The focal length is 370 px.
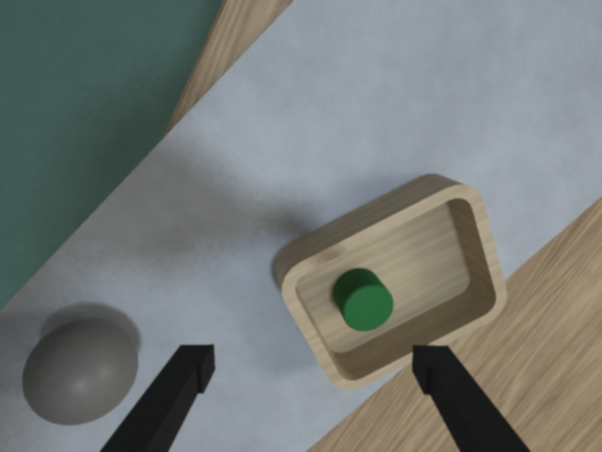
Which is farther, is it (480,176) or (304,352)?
(304,352)

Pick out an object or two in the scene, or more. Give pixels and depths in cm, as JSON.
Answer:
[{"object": "ball", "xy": [80, 371], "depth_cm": 18.5}, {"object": "tray", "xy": [412, 263], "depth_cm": 25.7}, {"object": "cylinder", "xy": [362, 299], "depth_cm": 22.8}]

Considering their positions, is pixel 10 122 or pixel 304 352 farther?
pixel 10 122

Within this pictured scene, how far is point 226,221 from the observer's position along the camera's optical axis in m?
0.225

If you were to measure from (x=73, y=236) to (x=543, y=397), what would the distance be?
409 mm

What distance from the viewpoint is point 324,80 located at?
0.681 ft

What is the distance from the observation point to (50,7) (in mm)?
768

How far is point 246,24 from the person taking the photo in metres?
0.194

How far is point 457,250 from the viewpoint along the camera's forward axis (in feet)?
0.852

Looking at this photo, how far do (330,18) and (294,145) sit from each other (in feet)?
0.229

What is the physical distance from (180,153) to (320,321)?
0.145 m

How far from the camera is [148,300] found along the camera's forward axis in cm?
23.3

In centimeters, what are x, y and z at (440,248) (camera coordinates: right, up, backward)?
(9.8, -1.5, -25.7)

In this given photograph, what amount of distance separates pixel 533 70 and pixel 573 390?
299 mm

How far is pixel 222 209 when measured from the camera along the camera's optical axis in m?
0.222

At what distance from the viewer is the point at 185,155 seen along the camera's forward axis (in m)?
0.207

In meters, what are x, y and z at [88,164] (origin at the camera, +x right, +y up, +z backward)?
(-0.511, 0.149, -0.884)

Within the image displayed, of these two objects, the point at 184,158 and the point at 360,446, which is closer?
the point at 184,158
